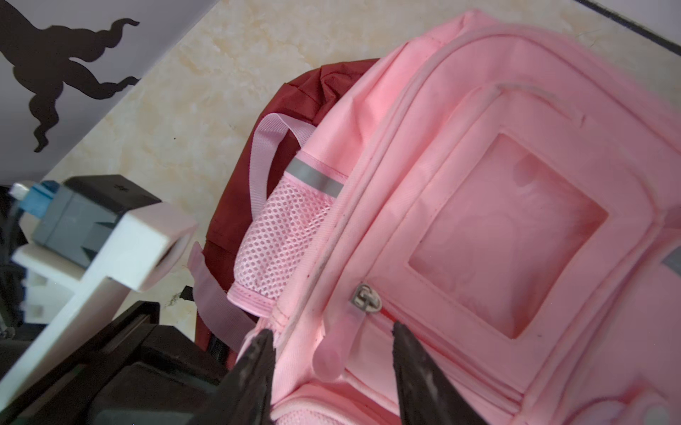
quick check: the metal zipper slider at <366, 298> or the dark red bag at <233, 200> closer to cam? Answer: The metal zipper slider
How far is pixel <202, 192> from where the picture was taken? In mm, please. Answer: ~312 mm
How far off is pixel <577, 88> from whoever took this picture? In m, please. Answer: ~0.132 m
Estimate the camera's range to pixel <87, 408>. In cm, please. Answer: ~9.3 cm
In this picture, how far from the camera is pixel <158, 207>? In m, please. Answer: ~0.111 m
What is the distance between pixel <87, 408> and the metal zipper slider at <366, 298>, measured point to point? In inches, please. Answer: ~4.6 in
